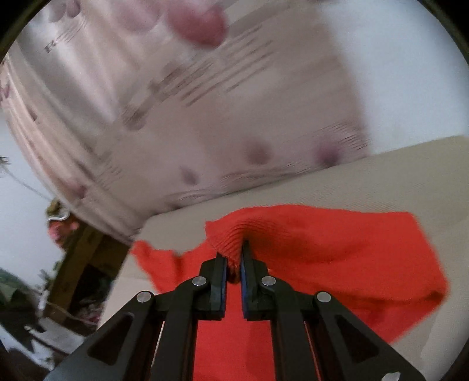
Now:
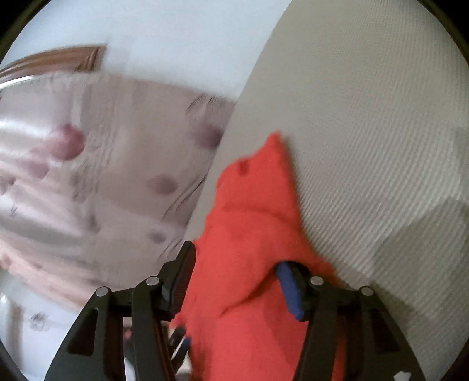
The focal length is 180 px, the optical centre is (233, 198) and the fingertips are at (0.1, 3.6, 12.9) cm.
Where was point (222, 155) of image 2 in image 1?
[321, 178]
